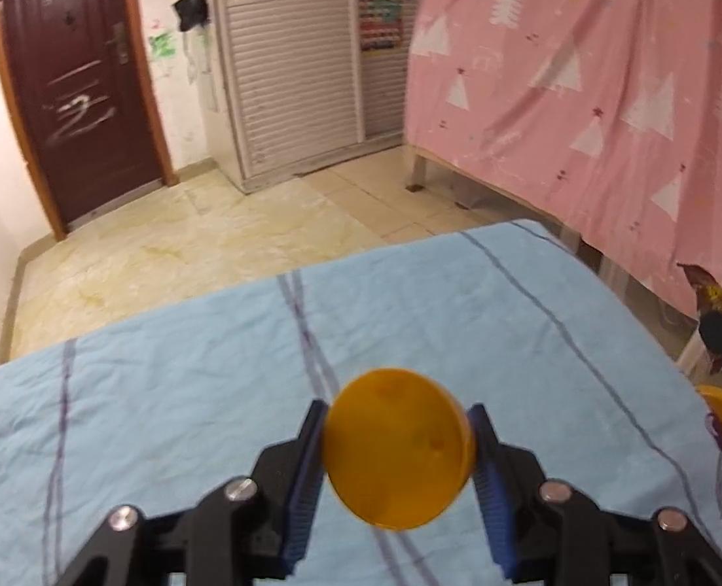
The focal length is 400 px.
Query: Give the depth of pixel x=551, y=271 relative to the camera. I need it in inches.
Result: 12.3in.
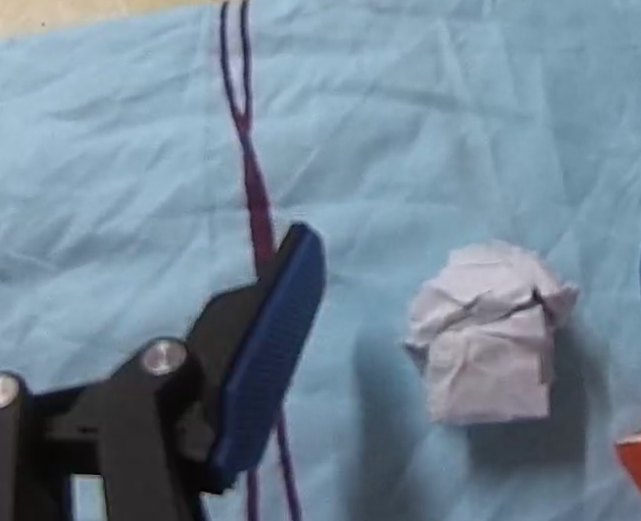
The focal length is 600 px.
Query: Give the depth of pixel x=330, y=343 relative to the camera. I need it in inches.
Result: 5.7in.
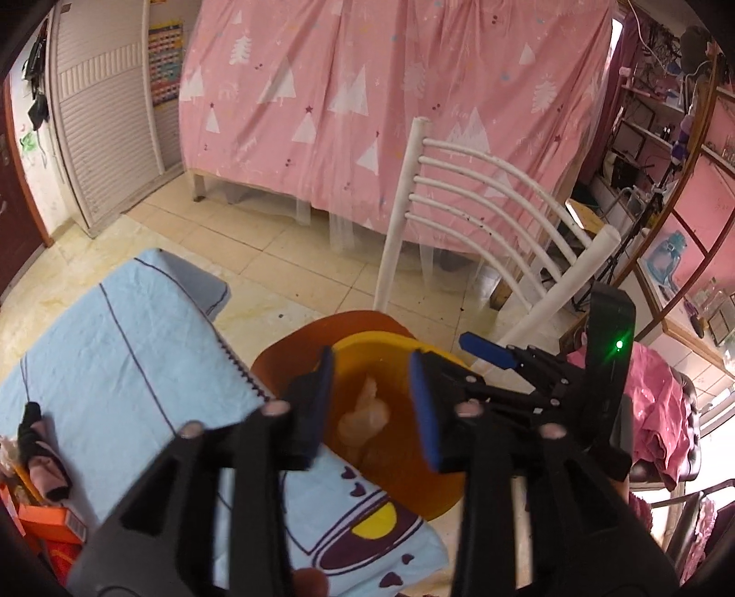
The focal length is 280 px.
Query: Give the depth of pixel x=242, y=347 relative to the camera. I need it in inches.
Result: 39.4in.
